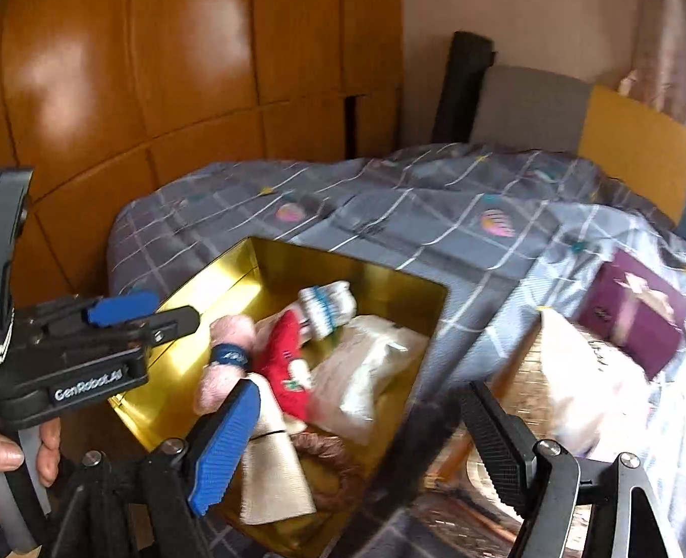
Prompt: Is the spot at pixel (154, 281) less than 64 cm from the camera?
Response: yes

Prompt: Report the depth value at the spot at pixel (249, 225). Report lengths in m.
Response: 0.546 m

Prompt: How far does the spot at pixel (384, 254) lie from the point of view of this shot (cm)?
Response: 44.3 cm

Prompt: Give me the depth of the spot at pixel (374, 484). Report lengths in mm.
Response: 201 mm

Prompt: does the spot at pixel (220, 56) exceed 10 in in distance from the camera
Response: yes

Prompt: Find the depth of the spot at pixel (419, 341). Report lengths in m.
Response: 0.267 m

